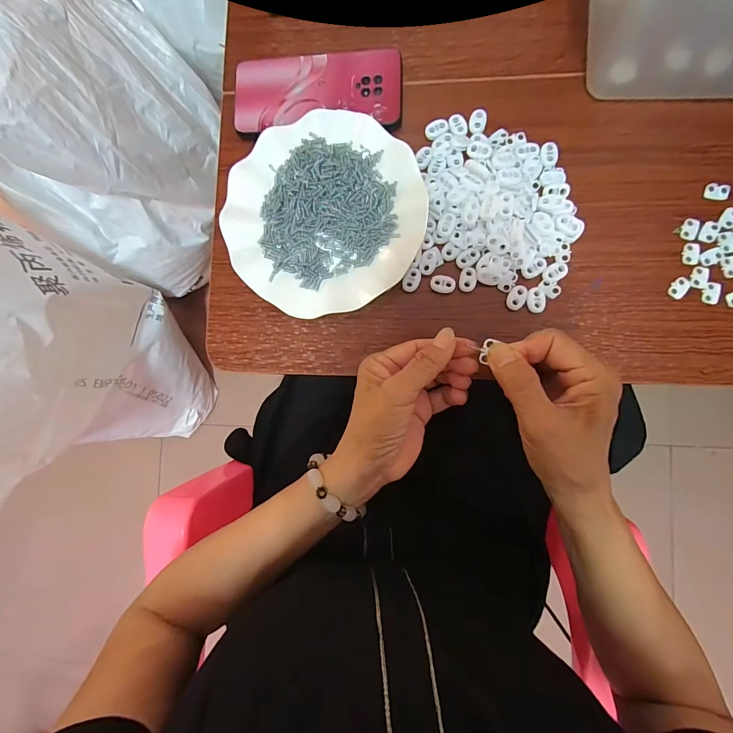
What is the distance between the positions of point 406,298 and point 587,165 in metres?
0.21

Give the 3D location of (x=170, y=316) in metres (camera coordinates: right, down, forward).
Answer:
(-0.405, -0.103, 0.734)

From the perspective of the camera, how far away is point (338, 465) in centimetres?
25.5

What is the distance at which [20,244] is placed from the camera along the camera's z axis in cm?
49.9

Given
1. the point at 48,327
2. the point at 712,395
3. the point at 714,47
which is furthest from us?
the point at 712,395

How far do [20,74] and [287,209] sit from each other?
365 millimetres

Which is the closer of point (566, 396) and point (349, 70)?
point (566, 396)

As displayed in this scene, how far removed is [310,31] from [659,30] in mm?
321

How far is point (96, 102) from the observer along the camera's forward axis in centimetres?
45.9

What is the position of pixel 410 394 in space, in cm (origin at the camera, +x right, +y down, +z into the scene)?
(3.0, 1.9, 23.9)

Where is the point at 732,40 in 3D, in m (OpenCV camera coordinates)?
(0.316, -0.281, 0.307)

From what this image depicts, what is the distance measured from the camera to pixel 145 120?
51.6 centimetres

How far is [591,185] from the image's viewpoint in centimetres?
32.8

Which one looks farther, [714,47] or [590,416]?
[714,47]

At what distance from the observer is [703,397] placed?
2.480 feet

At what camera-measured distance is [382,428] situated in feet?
0.78

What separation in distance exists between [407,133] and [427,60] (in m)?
0.09

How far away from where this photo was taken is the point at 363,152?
0.33 meters

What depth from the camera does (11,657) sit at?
4.006 feet

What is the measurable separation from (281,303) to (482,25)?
34.2 centimetres

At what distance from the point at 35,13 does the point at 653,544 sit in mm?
1344

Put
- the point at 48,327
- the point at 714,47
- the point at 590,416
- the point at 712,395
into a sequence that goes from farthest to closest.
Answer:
the point at 712,395
the point at 48,327
the point at 714,47
the point at 590,416

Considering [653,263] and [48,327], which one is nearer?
[653,263]
